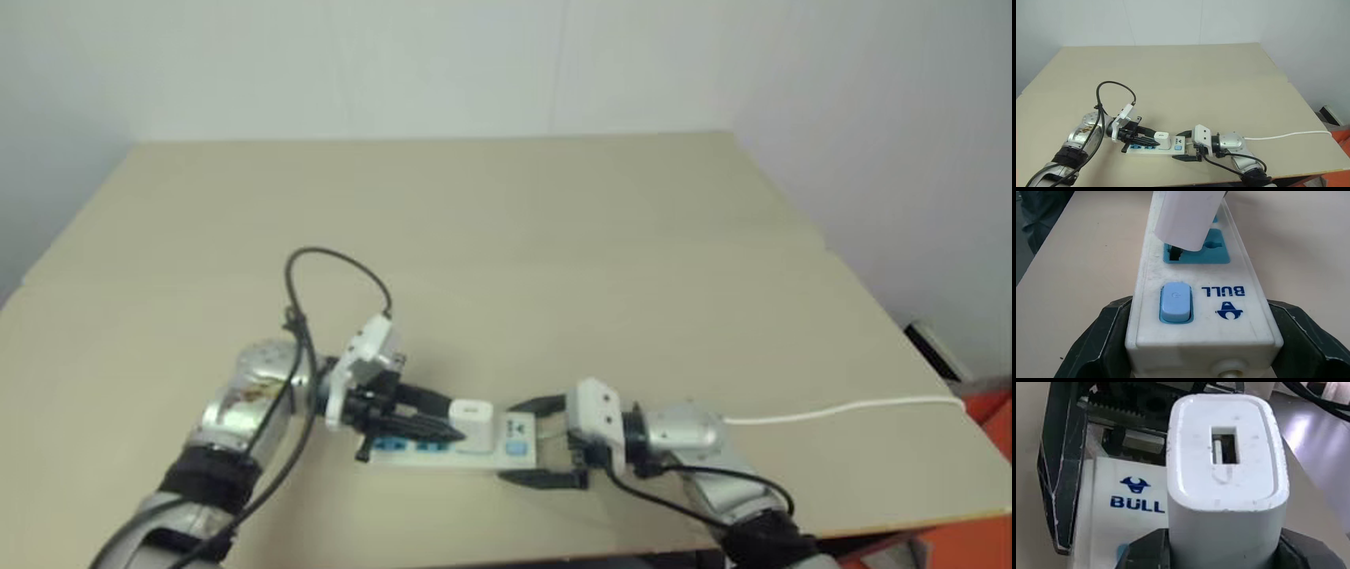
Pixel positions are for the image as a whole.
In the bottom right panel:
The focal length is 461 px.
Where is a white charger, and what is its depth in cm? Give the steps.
Location: (1222, 497)
Endpoints: (1169, 517), (1284, 517)
Apparent size = 1284 − 1169 = 115 px
Real size ≈ 2.2 cm
Distance = focal length × real size ÷ apparent size = 461 × 2.2 ÷ 115 = 8.8 cm
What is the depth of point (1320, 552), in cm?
8.6
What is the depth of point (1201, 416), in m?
0.099
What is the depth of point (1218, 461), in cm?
9.2
